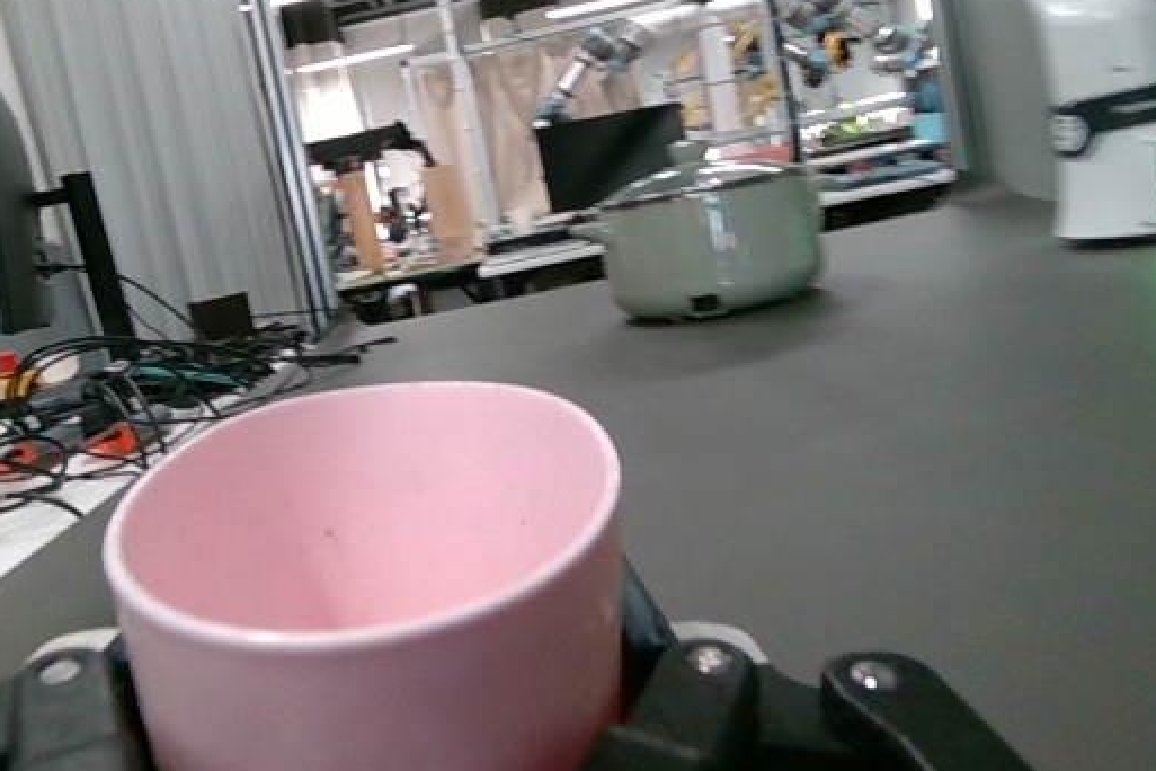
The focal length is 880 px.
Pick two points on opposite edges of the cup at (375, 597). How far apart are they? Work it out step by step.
Physical size ≈ 5.7 cm
Endpoints: (116, 597), (620, 597)
Size in pixels = 620 - 116 = 504 px
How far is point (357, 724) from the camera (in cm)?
8.4
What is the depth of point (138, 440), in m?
0.921
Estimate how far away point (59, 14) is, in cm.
272.1
